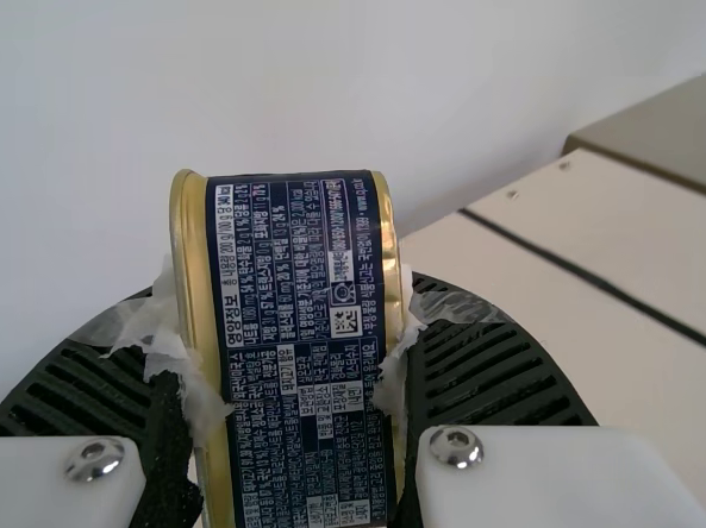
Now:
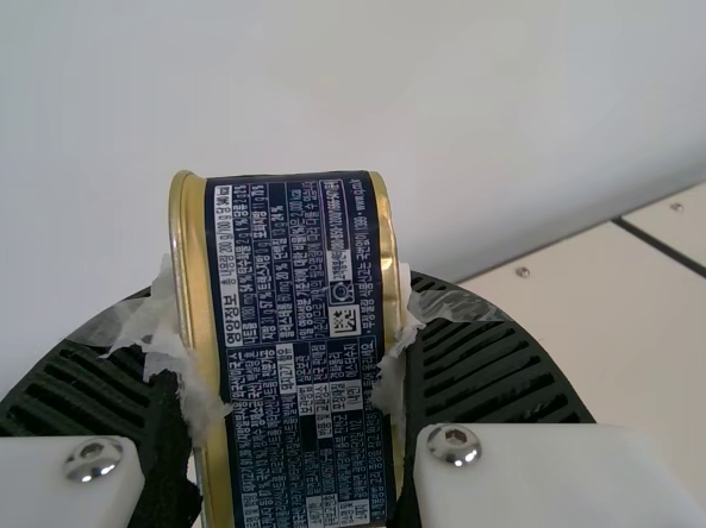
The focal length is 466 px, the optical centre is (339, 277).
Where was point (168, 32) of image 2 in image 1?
out of view
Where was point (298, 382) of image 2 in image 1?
moved
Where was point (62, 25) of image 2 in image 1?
out of view
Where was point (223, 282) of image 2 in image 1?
moved
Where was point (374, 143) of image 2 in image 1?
[186, 141]
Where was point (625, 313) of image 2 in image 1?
hidden
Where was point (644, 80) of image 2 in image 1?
[466, 79]
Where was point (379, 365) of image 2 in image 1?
moved
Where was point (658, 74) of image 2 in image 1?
[478, 74]
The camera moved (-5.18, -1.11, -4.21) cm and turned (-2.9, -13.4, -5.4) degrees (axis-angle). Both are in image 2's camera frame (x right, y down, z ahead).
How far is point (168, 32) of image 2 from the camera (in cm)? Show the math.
In image 1: out of view, so can't triangulate
Depth ≈ 28.6 cm
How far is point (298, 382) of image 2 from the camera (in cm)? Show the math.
In image 1: it moved, so can't triangulate
Depth ≈ 10.2 cm
